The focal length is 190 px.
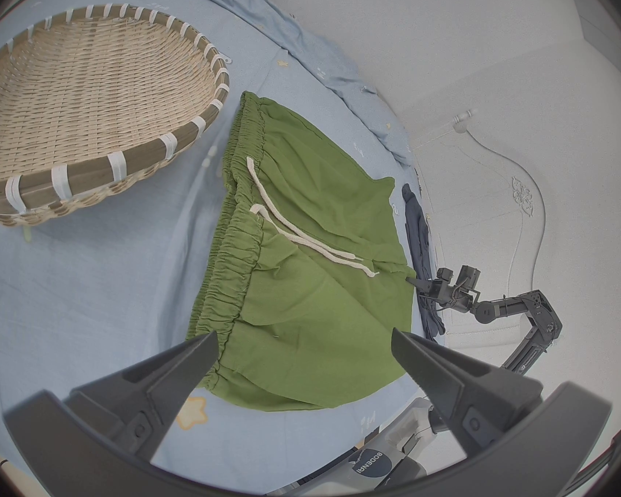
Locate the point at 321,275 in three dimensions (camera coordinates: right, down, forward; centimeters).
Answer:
(1.1, 2.7, 18.8)

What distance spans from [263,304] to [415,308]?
53.9 cm

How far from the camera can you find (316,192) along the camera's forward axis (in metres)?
0.24

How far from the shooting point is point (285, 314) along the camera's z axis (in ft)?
0.51

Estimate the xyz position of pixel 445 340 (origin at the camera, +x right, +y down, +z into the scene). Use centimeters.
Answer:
(67.6, 46.7, 77.5)

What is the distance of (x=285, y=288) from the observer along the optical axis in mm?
158

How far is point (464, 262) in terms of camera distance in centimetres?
80.4

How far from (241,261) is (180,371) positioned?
0.10 m

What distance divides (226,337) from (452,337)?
105.7cm

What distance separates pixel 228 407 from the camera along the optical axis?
135mm

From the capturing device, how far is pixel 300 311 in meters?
0.16

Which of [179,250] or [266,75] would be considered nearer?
[179,250]

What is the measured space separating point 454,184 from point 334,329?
3.900 feet

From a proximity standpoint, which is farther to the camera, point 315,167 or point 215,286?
point 315,167

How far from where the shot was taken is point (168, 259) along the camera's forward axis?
5.29 inches

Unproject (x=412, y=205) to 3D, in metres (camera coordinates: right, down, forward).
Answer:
(0.409, -0.170, 0.688)

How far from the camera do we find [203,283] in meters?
0.15

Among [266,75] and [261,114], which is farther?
[266,75]

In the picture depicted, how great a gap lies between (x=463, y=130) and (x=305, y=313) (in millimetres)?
1498

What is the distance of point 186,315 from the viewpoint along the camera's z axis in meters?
0.14

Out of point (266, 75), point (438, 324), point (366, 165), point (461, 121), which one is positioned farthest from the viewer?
point (461, 121)

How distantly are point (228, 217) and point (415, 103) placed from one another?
202.3cm

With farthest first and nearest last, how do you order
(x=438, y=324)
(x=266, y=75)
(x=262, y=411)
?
(x=438, y=324)
(x=266, y=75)
(x=262, y=411)
